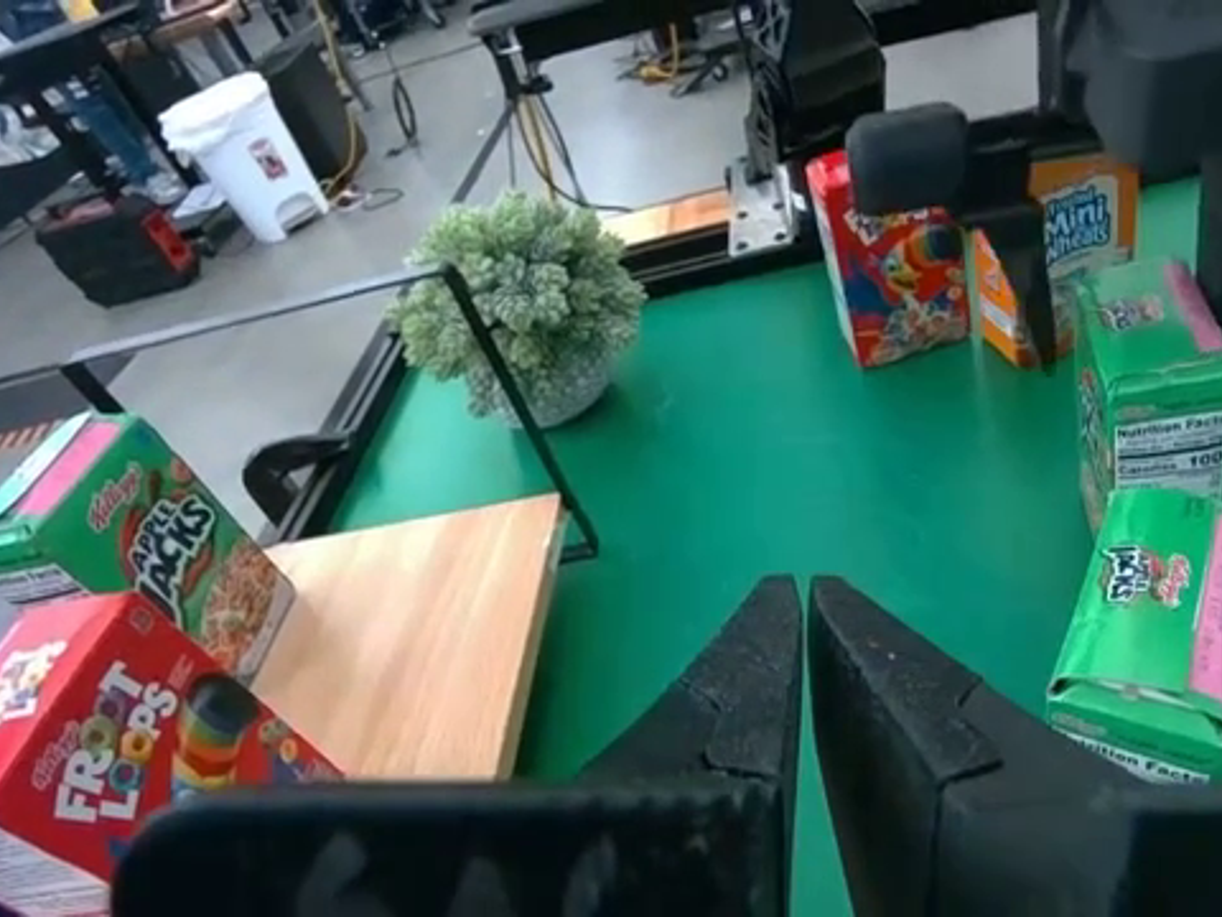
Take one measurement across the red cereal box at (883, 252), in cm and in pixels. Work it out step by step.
True size ≈ 7.2 cm
Edges: (831, 265), (957, 234)
Size in pixels = √((957 − 831)² + (265 − 234)²) = 130 px
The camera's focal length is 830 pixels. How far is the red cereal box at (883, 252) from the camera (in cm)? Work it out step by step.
Distance from the camera = focal length × true size / size in pixels = 830 × 7.2 / 130 = 46.0 cm
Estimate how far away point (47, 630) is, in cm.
24.2
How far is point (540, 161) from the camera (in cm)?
121.0
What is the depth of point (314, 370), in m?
2.594
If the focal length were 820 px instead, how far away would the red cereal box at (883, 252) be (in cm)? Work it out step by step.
Distance from the camera = focal length × true size / size in pixels = 820 × 7.2 / 130 = 45.4 cm
